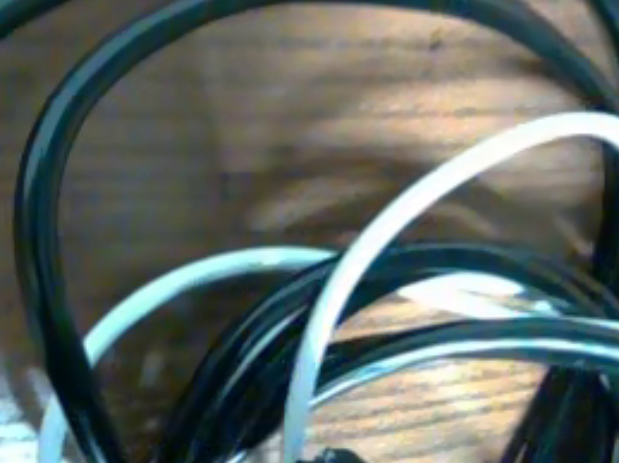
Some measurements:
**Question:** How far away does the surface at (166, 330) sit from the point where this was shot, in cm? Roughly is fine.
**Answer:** Roughly 11 centimetres.

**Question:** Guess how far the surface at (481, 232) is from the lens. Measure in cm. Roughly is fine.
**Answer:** Roughly 13 centimetres.

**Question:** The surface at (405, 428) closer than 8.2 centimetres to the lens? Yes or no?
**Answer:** No.

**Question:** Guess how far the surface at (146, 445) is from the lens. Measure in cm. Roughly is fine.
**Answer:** Roughly 11 centimetres.

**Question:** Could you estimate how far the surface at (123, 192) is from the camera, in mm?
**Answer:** Roughly 100 millimetres.

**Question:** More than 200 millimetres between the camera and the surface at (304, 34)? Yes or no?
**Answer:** No.

